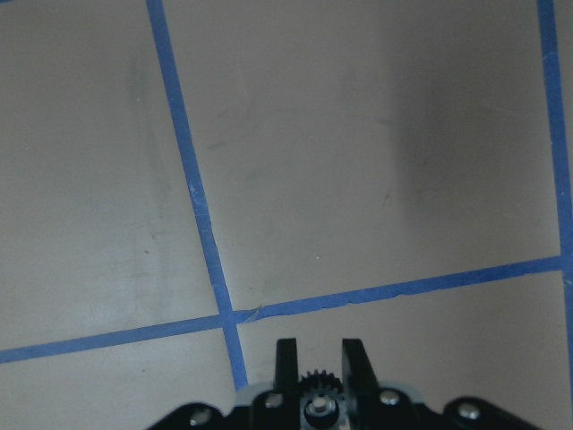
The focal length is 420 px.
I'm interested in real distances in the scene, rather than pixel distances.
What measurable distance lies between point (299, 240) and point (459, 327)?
12.9 cm

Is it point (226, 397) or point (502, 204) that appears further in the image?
point (226, 397)

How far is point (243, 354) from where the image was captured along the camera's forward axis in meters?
0.301

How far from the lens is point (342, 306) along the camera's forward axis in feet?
0.961

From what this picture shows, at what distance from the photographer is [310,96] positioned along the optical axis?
268 mm

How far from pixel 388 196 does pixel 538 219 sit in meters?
0.103

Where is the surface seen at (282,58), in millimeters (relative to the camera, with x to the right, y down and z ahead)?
(-4, -99, 265)

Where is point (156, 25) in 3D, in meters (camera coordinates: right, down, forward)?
(-0.084, -0.120, 0.263)

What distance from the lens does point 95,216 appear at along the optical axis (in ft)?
0.936

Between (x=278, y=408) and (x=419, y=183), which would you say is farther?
(x=419, y=183)

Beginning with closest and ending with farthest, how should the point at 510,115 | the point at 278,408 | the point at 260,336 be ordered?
the point at 278,408 < the point at 510,115 < the point at 260,336

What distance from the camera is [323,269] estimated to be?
28.8cm

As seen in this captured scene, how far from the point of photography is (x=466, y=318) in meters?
0.293

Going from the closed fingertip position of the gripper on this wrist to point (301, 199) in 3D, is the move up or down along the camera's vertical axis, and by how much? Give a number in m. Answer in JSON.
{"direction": "up", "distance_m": 0.068}

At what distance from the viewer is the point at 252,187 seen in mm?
280

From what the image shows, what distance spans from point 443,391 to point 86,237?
0.909 feet

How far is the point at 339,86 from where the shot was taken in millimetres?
267

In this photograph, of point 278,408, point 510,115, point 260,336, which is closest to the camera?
point 278,408

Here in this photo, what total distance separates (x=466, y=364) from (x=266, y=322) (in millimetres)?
147

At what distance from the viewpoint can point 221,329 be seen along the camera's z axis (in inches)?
11.74

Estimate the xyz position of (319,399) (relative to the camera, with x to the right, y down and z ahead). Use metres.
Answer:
(0.011, 0.067, 0.151)

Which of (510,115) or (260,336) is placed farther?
(260,336)

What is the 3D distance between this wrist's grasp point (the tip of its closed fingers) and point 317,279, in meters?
0.131

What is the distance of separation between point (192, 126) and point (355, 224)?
0.127m

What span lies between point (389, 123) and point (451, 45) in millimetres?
60

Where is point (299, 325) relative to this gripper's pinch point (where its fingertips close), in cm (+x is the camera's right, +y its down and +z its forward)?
(-0.4, 2.1, 13.6)

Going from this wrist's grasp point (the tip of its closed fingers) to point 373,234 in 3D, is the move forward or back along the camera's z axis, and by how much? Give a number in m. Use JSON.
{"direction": "forward", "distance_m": 0.123}
